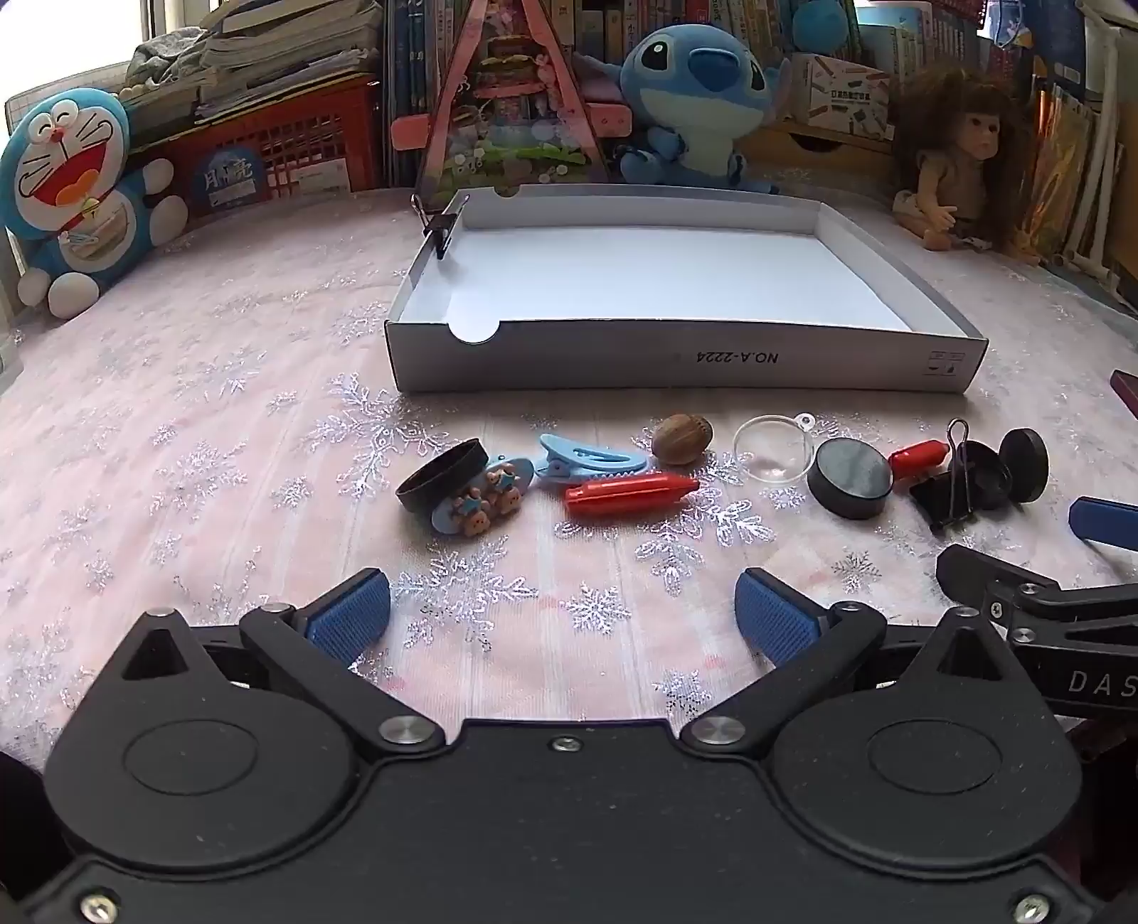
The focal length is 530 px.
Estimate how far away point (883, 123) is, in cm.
48.3
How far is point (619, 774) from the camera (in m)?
0.053
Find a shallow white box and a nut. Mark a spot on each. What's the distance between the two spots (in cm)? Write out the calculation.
Shallow white box: at (683, 360), depth ~ 21.6 cm
Nut: at (681, 439), depth ~ 18.6 cm
Gap in the image plane ~ 3.5 cm
Depth gap = 21.6 - 18.6 = 3.0 cm
Total distance = sqrt(gap in the image plane**2 + depth gap**2) = sqrt(3.5**2 + 3.0**2) = 4.6 cm
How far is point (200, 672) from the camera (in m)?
0.061
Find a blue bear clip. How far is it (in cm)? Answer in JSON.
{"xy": [488, 498], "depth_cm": 17.0}
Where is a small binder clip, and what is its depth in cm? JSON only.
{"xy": [438, 226], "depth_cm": 29.6}
